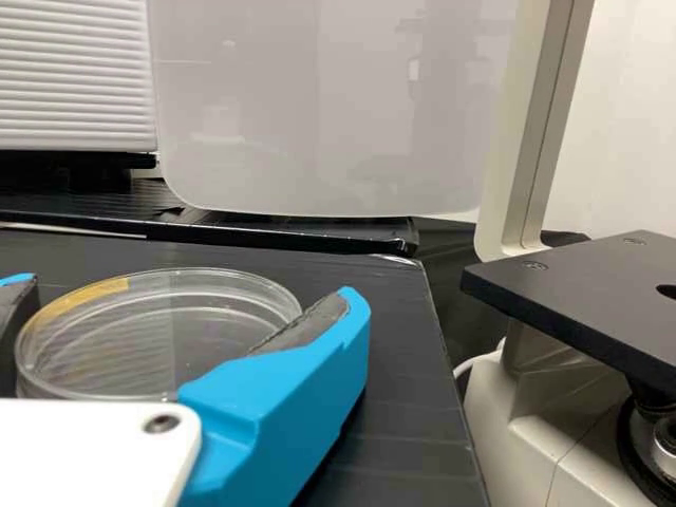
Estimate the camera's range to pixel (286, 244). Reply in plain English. From the viewpoint of this photo, pixel (286, 244) is 30.8 centimetres away.
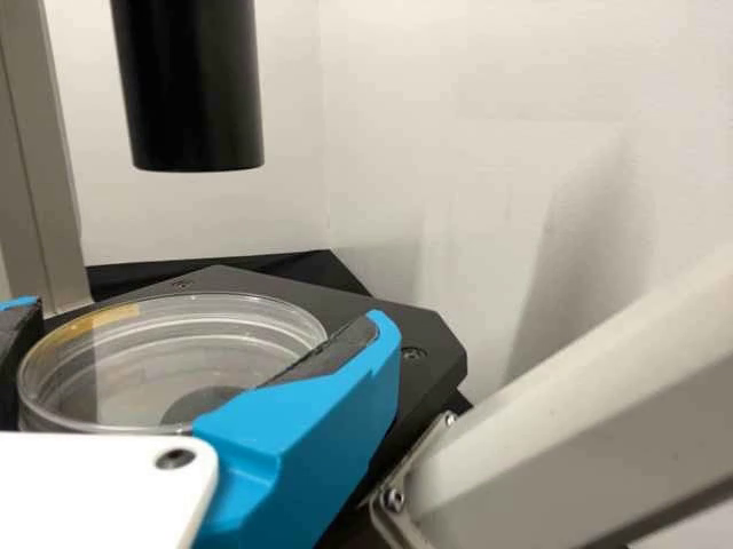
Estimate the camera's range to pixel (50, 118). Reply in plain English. From the viewpoint of this photo, pixel (50, 118) is 26.0 centimetres away.
